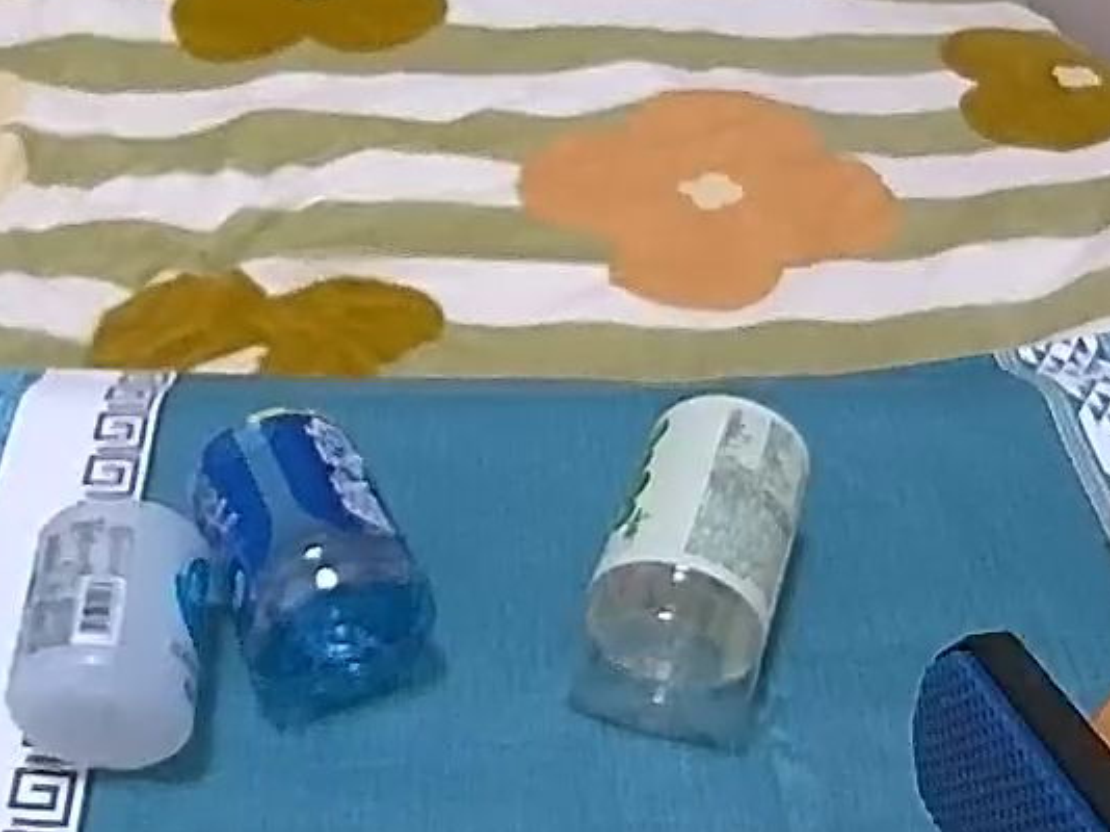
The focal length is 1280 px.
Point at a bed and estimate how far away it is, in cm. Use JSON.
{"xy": [186, 115], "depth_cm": 108.6}
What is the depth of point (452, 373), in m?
0.828
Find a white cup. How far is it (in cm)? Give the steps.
Pixel: (104, 635)
Opposite edges: (20, 625), (198, 639)
Span in pixels = sqrt((198 - 20)**2 + (639 - 625)**2) = 179 px
Actual span ~ 5.6 cm
Distance from the camera = focal length * actual span / span in pixels = 1280 * 5.6 / 179 = 40.0 cm
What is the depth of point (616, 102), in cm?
106.7
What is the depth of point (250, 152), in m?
1.030
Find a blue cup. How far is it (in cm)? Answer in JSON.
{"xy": [316, 566], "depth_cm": 39.4}
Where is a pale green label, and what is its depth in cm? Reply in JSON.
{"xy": [701, 548], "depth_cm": 38.8}
